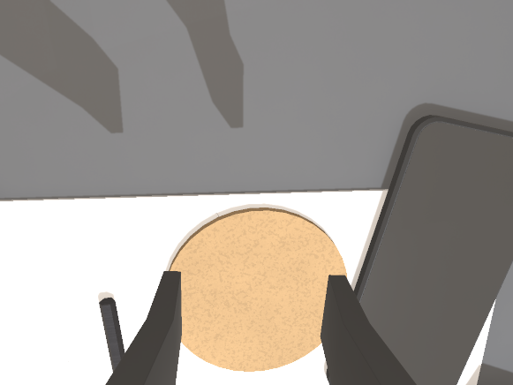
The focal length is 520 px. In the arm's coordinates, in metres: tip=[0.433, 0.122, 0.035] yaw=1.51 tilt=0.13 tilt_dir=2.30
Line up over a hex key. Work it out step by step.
Hex key: pixel (117, 343)
Where the gripper would land: (227, 206)
Error right in the picture ≈ -0.052 m
Error up in the picture ≈ -0.067 m
Picture right, in the arm's axes = (cos(yaw), sin(yaw)) = (cos(1.51), sin(1.51)) = (0.061, 0.998)
Picture up, in the arm's axes = (-sin(yaw), cos(yaw)) = (-0.998, 0.061)
Move = error right × picture right + error up × picture up = -0.052 × (0.061, 0.998) + (-0.067) × (-0.998, 0.061) = (0.064, -0.056) m
New position = tip + move = (0.433, 0.122) + (0.064, -0.056) = (0.497, 0.066) m
Distance to move = √(0.064² + (-0.056)²) = 0.085 m
Lined up before the move (within 0.02 m)? 0.085 ≥ 0.02, so no
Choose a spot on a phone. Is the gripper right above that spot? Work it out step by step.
Phone: pixel (448, 242)
Where the gripper would land: (227, 206)
Error right in the picture ≈ 0.106 m
Error up in the picture ≈ -0.016 m
Picture right, in the arm's axes = (cos(yaw), sin(yaw)) = (cos(1.51), sin(1.51)) = (0.061, 0.998)
Picture up, in the arm's axes = (-sin(yaw), cos(yaw)) = (-0.998, 0.061)
Move = error right × picture right + error up × picture up = 0.106 × (0.061, 0.998) + (-0.016) × (-0.998, 0.061) = (0.022, 0.105) m
New position = tip + move = (0.433, 0.122) + (0.022, 0.105) = (0.455, 0.227) m
Distance to move = √(0.022² + 0.105²) = 0.107 m
Lined up (within 0.02 m)? 0.107 ≥ 0.02, so no
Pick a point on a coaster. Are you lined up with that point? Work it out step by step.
Coaster: pixel (255, 288)
Where the gripper would land: (227, 206)
Error right in the picture ≈ 0.014 m
Error up in the picture ≈ -0.040 m
Picture right, in the arm's axes = (cos(yaw), sin(yaw)) = (cos(1.51), sin(1.51)) = (0.061, 0.998)
Picture up, in the arm's axes = (-sin(yaw), cos(yaw)) = (-0.998, 0.061)
Move = error right × picture right + error up × picture up = 0.014 × (0.061, 0.998) + (-0.040) × (-0.998, 0.061) = (0.041, 0.012) m
New position = tip + move = (0.433, 0.122) + (0.041, 0.012) = (0.474, 0.134) m
Distance to move = √(0.041² + 0.012²) = 0.043 m
Lined up (within 0.02 m)? 0.043 ≥ 0.02, so no
